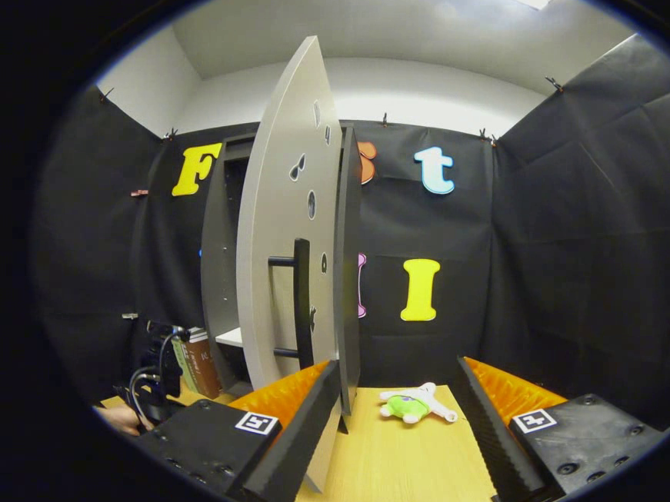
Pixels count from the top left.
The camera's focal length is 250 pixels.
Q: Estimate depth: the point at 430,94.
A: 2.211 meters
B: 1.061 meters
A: B: 1.061 meters
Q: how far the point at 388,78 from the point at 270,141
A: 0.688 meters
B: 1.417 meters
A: B: 1.417 meters
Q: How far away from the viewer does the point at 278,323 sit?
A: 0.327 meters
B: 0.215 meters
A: B: 0.215 meters
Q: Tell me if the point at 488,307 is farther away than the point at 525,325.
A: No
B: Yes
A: B: Yes
